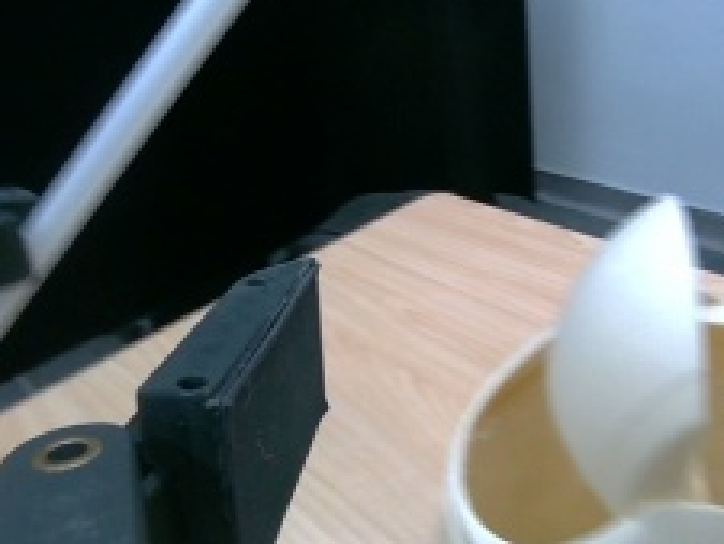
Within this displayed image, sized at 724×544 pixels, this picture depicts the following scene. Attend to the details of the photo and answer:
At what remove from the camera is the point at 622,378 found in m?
0.165

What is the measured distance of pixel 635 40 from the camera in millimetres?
1623

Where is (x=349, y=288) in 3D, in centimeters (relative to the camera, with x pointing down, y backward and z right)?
(1.4, -63.9, -0.9)

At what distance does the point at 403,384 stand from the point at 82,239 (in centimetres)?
126.9

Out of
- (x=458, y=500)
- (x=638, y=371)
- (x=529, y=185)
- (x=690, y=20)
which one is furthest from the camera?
(x=529, y=185)

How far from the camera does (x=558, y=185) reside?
2.011 metres

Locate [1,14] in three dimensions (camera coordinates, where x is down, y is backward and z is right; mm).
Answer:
(-455, -1335, -624)

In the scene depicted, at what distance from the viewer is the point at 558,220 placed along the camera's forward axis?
1.911 meters

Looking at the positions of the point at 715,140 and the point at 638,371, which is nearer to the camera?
the point at 638,371

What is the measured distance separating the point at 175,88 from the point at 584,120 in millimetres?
1828

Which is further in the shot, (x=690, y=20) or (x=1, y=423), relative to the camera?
(x=690, y=20)

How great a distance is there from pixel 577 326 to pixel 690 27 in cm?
157.6

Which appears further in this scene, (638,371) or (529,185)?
(529,185)

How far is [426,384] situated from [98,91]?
1227 mm

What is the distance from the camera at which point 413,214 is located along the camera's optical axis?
0.746 m

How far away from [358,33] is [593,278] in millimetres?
1771

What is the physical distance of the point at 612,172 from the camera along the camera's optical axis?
187.0cm

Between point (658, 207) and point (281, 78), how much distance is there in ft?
5.447

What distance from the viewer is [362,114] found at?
193.5 cm

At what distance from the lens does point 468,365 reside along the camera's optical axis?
0.505 m

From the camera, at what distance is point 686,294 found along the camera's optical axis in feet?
0.506

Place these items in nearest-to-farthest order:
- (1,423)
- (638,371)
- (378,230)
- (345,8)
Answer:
(638,371) < (1,423) < (378,230) < (345,8)

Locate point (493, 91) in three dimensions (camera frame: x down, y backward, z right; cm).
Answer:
(-47.3, -179.8, 34.8)
